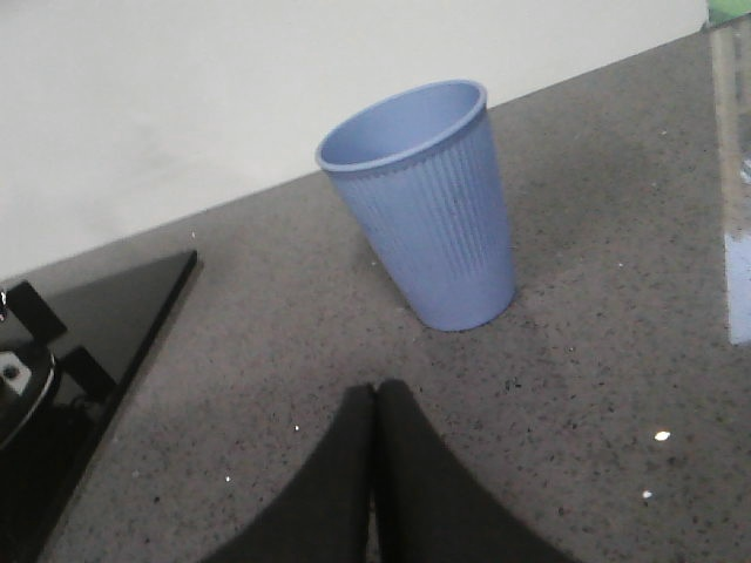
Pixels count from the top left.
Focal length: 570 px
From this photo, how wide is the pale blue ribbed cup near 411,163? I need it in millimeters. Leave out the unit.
67

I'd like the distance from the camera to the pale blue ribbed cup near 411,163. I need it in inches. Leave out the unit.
9.0

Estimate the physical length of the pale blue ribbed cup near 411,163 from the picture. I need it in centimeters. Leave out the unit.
12.2

